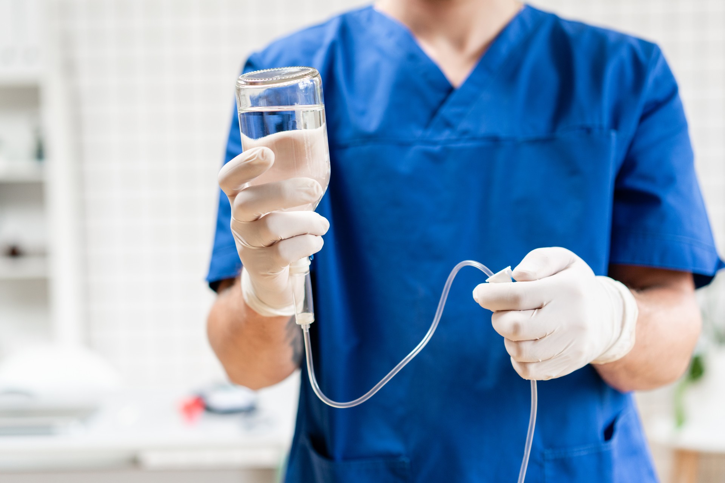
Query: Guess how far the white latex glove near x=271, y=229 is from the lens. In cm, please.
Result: 85.7 centimetres
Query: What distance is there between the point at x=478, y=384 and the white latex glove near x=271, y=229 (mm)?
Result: 329 millimetres
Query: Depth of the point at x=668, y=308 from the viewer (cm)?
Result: 102.9 centimetres
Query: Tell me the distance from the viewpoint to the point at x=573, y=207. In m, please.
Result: 1.046 metres
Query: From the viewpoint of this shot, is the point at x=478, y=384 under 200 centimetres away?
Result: Yes
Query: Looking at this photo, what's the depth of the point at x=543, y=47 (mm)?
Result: 1119 millimetres
